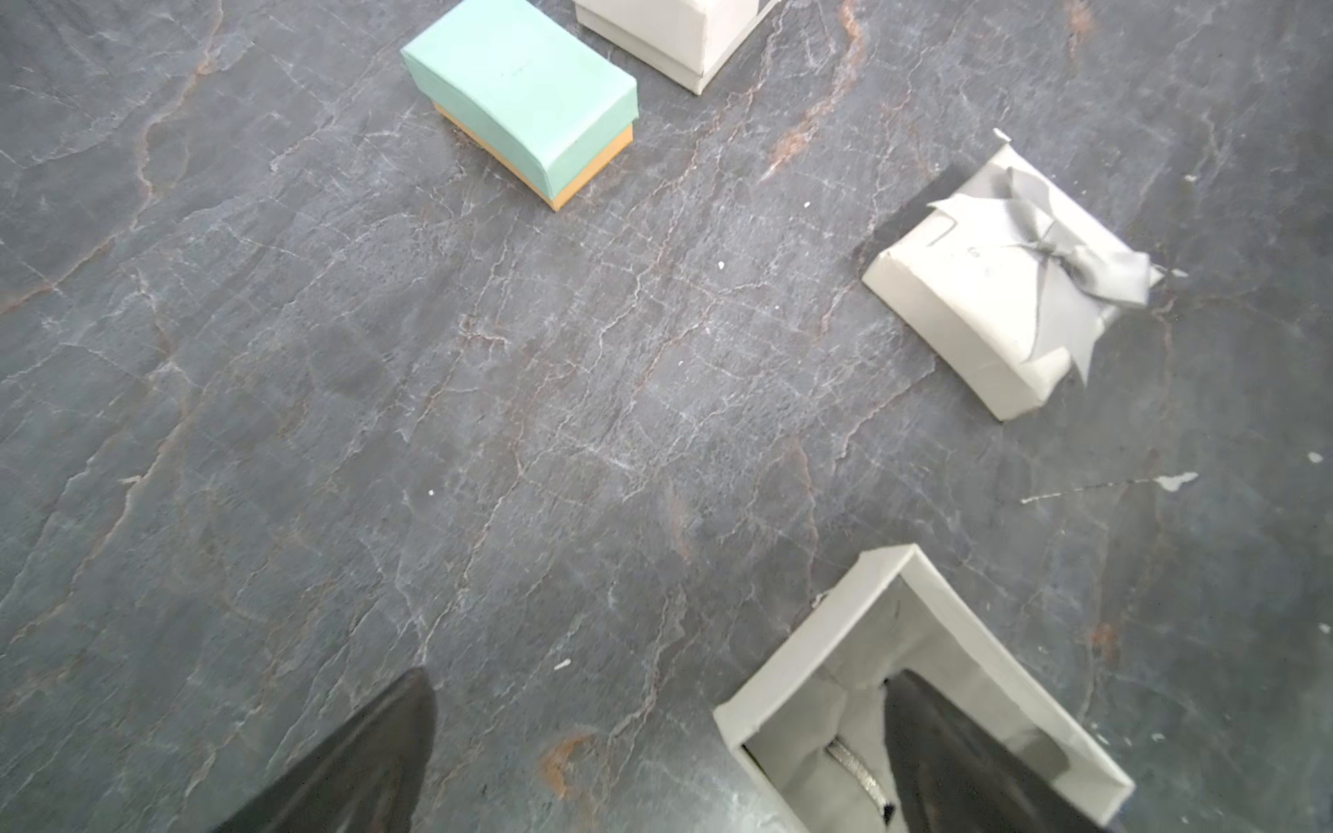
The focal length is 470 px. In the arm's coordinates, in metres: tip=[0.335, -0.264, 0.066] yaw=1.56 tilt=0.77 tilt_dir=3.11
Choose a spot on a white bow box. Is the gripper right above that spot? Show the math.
White bow box: at (960, 284)
Where the gripper would land: (659, 642)
Error right in the image ~ 0.108 m
Error up in the image ~ 0.112 m
Image right, in the arm's axes = (cos(yaw), sin(yaw)) = (cos(1.56), sin(1.56)) = (0.011, 1.000)
Image up, in the arm's axes = (-sin(yaw), cos(yaw)) = (-1.000, 0.011)
Move = error right * image right + error up * image up = 0.108 * (0.011, 1.000) + 0.112 * (-1.000, 0.011) = (-0.111, 0.109) m
New position = tip + move = (0.335, -0.264) + (-0.111, 0.109) = (0.224, -0.155) m
Distance to move = sqrt((-0.111)**2 + 0.109**2) = 0.156 m
Lined up (within 0.02 m)? 0.156 >= 0.02, so no
